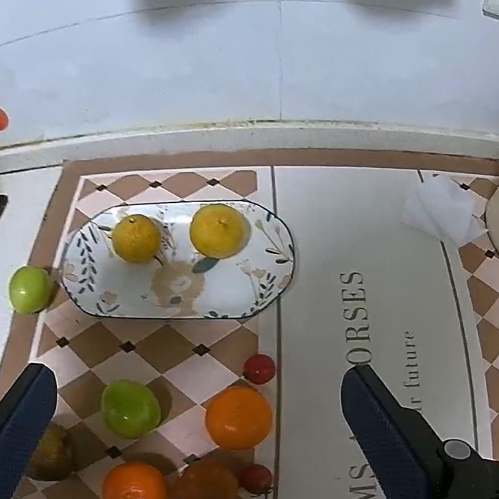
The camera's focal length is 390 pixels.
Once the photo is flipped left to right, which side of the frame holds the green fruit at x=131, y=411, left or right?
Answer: Right
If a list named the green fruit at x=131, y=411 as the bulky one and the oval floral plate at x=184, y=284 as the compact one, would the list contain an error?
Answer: Yes
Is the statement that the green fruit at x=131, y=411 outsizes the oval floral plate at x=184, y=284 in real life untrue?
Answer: Yes
